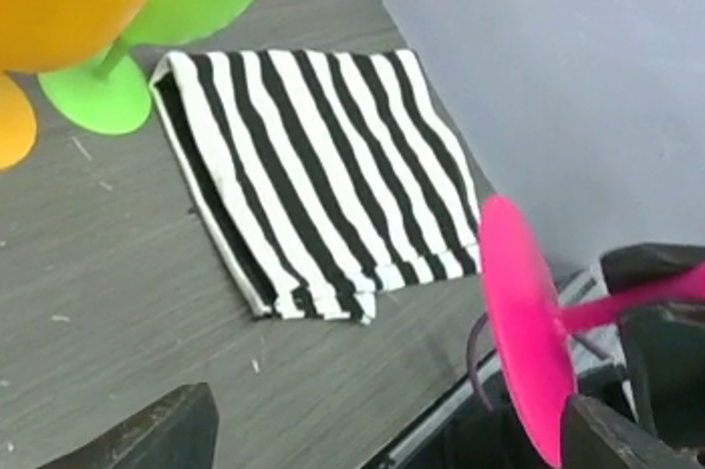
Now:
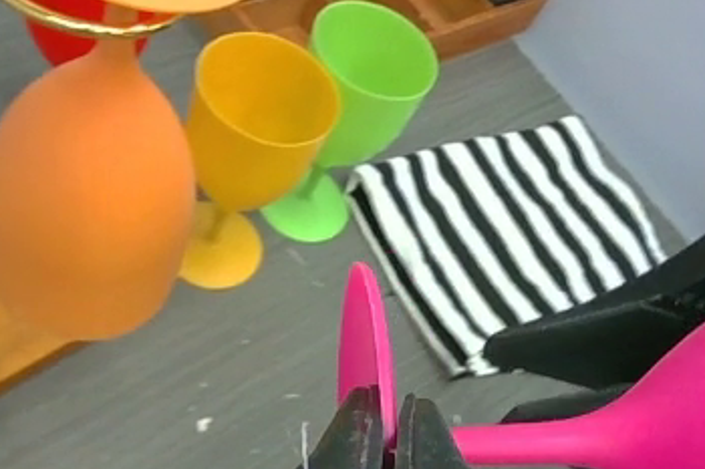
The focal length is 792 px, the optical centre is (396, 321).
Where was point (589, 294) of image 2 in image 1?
[407, 244]
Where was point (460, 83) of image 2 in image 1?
out of view
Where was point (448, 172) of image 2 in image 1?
[271, 81]
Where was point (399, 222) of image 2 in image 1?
[212, 128]
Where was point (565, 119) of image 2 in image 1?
[399, 52]
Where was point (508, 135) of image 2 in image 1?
[340, 56]
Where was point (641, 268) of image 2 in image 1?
[460, 225]
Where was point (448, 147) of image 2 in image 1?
[274, 54]
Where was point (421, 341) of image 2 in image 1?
[224, 271]
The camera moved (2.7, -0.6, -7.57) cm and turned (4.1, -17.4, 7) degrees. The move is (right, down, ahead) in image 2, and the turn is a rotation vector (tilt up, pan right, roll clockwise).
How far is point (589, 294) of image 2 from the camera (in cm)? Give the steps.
Match in image 1: (407, 244)
Lens distortion: small
Corrected for the turn = (407, 244) rotated by (-4.1, 17.4, -7) degrees = (649, 283)
Parallax in x = 649 - 589 = 60 px
Pixels from centre = 649 - 396 = 253 px
Depth = (focal length · move right - pixels from centre · move ahead) / parallax = (792 · 2.7 - 253 · (-7.57)) / 60 = (2138.4 - (-1915.21)) / 60 = 4053.61 / 60 = 67.6 cm
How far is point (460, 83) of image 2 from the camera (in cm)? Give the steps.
Match in image 1: out of view, so can't triangulate
Depth ≈ 76.8 cm
